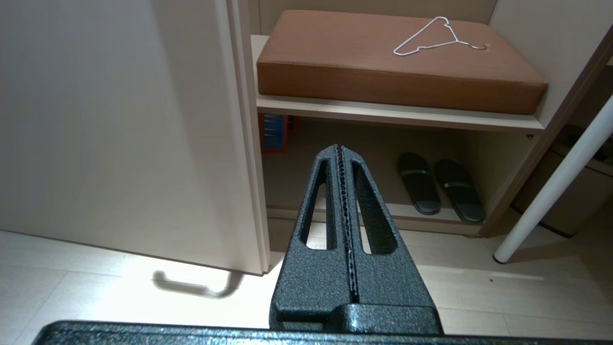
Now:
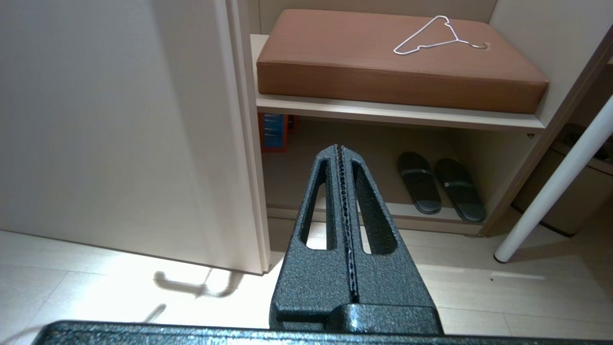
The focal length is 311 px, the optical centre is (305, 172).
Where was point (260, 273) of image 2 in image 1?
[260, 273]
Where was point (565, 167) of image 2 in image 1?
[564, 168]
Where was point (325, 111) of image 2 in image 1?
[325, 111]
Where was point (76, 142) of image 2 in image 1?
[76, 142]
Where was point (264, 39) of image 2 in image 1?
[264, 39]
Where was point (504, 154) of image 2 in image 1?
[503, 155]
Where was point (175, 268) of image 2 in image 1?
[174, 268]
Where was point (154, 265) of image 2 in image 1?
[154, 265]
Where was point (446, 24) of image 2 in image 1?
[446, 25]
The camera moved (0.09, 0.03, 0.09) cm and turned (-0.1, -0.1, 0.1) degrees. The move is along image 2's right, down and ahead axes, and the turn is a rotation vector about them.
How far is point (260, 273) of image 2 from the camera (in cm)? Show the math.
Same point in image 1: (260, 273)
Lens distortion: small
Without the rotation = (260, 273) rotated by (0.1, 0.1, -0.1) degrees = (261, 272)
Shift in x = 261 - 260 = 1 px, too small to triangulate
Depth by eye: about 88.0 cm
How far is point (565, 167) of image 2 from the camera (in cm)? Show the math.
Same point in image 1: (564, 168)
Lens distortion: small
Without the rotation = (564, 168) rotated by (0.1, 0.1, -0.1) degrees = (565, 167)
Shift in x = 565 - 565 = 0 px, too small to triangulate
Depth by eye: about 67.4 cm
